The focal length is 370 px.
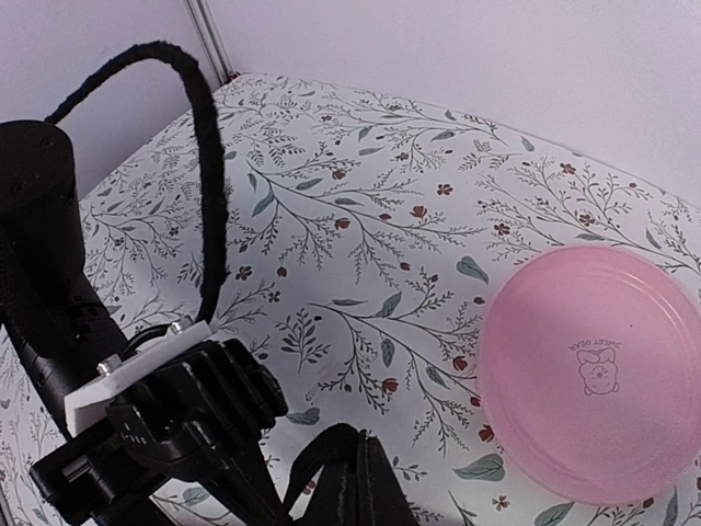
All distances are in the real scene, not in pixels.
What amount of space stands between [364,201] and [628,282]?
259 mm

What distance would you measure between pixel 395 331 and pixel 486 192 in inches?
6.78

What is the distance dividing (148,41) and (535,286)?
0.715 metres

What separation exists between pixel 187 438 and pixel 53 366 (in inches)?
4.49

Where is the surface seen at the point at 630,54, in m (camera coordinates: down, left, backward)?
(-0.196, -0.264, -0.247)

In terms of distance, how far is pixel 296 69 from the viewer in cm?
57.0

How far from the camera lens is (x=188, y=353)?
0.074m

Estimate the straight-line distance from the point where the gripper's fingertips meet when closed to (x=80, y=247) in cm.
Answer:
13.4

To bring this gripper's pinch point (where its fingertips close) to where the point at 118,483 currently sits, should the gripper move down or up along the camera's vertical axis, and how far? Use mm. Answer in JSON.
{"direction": "down", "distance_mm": 27}

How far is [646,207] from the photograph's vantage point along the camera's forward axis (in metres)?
0.303

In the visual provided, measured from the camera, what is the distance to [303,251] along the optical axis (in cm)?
34.7

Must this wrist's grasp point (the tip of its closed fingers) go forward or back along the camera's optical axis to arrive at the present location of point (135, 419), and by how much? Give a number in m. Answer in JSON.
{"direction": "back", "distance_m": 0.026}

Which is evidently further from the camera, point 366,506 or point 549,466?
point 549,466

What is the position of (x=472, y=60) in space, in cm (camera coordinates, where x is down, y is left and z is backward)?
(-23.3, -14.1, -37.6)

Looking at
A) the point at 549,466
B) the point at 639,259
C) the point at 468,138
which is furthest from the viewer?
the point at 468,138

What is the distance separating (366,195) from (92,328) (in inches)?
11.30

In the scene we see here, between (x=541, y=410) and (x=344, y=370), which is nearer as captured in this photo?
(x=541, y=410)

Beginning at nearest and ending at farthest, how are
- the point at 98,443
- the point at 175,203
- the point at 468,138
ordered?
1. the point at 98,443
2. the point at 468,138
3. the point at 175,203

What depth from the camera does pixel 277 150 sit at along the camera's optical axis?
0.455 meters

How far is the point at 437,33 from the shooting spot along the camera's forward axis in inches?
14.80

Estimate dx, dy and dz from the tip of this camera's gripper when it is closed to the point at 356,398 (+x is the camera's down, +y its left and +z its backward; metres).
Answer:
(0.045, -0.002, -0.162)

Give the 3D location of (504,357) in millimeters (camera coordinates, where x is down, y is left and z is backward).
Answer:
(68, -108, -244)

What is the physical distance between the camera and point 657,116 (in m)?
0.268

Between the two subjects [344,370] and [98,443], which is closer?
[98,443]

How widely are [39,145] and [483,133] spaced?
1.395 ft

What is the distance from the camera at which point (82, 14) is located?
40.9 centimetres

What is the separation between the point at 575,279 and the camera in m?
0.263
